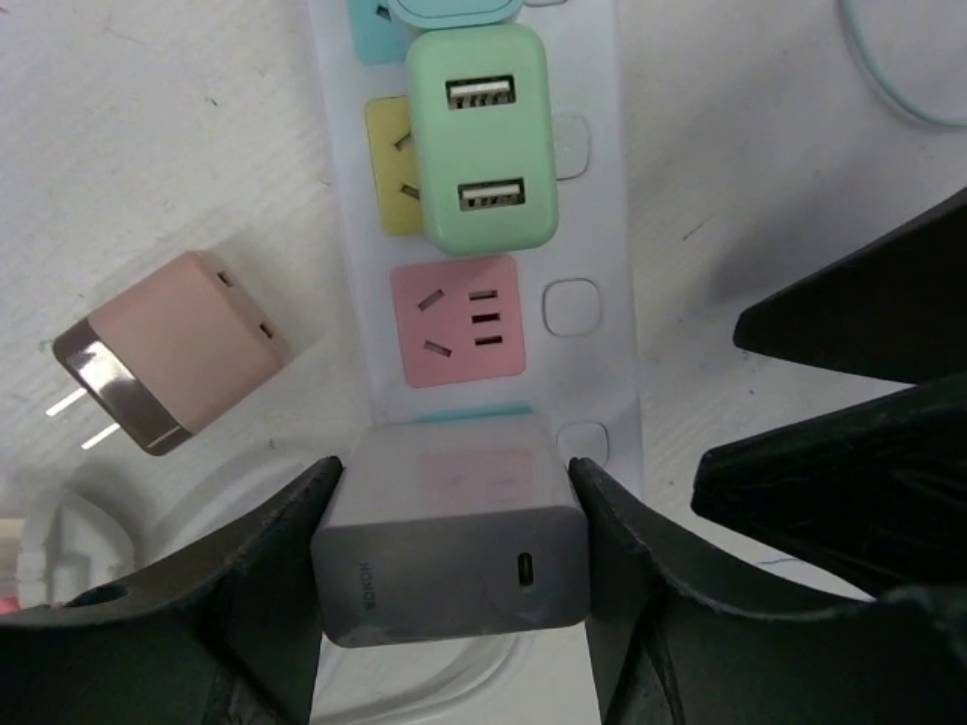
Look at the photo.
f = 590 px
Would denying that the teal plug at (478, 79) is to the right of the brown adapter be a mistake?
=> yes
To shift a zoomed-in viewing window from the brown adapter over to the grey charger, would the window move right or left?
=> right
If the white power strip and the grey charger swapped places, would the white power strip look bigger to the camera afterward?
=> yes
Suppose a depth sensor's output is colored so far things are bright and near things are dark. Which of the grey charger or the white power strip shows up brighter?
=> the white power strip
